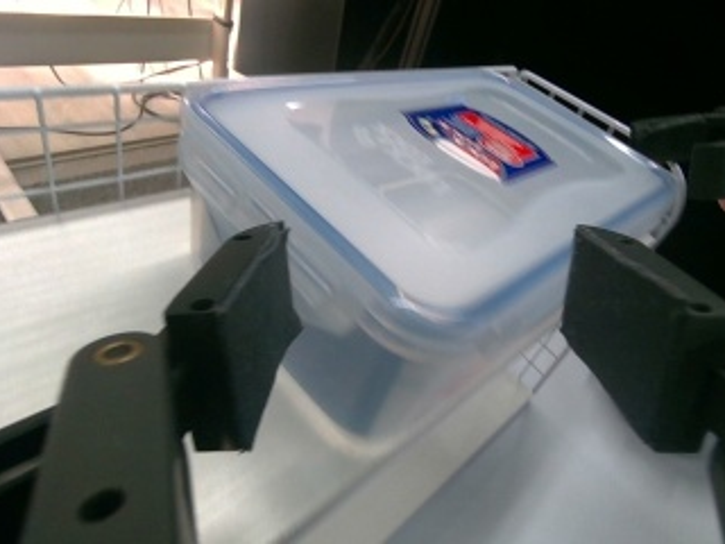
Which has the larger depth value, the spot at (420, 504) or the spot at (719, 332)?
Ranking the spot at (420, 504) and the spot at (719, 332) by depth, the farther comes out as the spot at (420, 504).

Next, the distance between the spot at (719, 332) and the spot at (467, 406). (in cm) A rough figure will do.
In the real scene, the spot at (719, 332) and the spot at (467, 406) are separated by 36 centimeters, point to point.

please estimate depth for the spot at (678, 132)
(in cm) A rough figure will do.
The photo places the spot at (678, 132) at a depth of 26 centimeters.

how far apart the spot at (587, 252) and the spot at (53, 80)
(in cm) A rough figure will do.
The distance of the spot at (587, 252) from the spot at (53, 80) is about 196 centimeters.

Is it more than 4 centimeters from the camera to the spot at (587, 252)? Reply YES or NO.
YES.

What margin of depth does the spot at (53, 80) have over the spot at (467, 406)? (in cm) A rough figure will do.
Subtracting the depth of the spot at (467, 406) from that of the spot at (53, 80) gives 123 centimeters.

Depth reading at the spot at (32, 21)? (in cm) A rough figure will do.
The camera sees the spot at (32, 21) at a depth of 138 centimeters.

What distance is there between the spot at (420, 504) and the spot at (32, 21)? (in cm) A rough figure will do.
The spot at (420, 504) and the spot at (32, 21) sit about 162 centimeters from each other.

